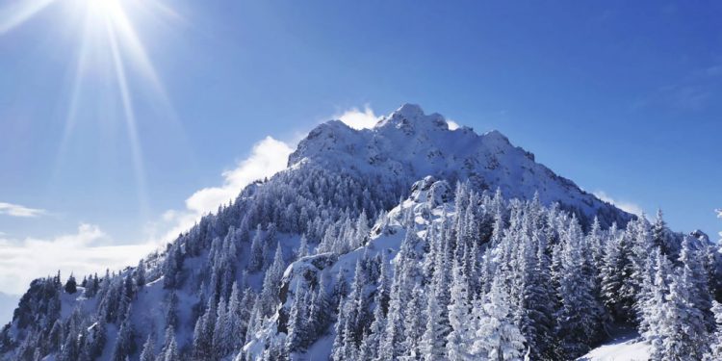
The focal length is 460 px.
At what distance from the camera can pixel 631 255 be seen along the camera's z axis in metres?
63.4

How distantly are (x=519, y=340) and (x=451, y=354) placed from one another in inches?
204

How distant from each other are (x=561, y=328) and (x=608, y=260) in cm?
1446

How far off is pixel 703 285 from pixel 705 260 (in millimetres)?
10844

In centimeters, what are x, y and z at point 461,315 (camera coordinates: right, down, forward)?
(783, 1049, 3547)

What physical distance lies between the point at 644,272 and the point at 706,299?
709cm

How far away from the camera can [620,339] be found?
5938 centimetres

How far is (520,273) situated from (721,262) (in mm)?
30109

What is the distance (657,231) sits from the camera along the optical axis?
231 feet

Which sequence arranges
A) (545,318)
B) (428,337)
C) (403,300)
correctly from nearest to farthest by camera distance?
1. (428,337)
2. (545,318)
3. (403,300)

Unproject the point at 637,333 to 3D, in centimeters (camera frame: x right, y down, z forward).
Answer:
(3675, 2033, 6053)

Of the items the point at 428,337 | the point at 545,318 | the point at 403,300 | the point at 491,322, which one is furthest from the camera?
the point at 403,300

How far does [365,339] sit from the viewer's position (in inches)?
2948

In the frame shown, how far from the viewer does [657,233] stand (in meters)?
70.0

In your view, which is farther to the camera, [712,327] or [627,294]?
[627,294]

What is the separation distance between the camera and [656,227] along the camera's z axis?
71250mm

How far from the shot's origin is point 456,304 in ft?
116

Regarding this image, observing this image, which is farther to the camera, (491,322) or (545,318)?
(545,318)

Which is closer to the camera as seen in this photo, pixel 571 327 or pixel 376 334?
pixel 571 327

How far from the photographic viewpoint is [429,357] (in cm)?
4141

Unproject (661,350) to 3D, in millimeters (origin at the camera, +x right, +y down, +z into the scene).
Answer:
(27081, 15339, 41031)

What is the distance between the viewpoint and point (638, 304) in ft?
183

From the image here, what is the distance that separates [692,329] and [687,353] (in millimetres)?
2258
